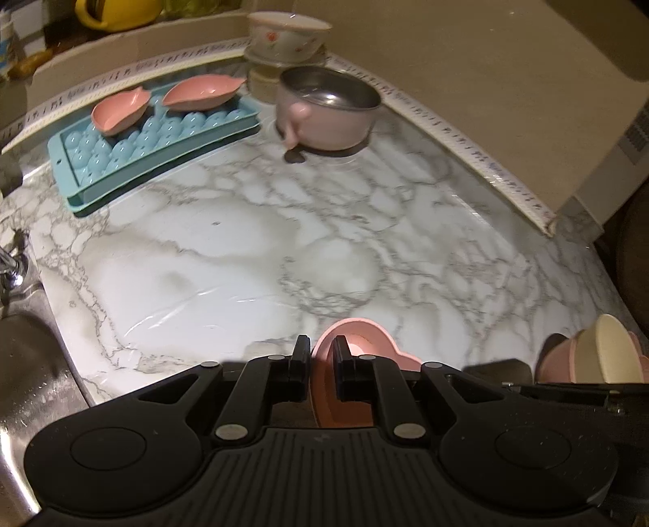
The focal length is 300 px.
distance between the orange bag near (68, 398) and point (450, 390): No orange bag in view
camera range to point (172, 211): 24.8 centimetres
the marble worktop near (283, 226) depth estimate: 26.6 centimetres
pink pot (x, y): (328, 109)
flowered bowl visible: True
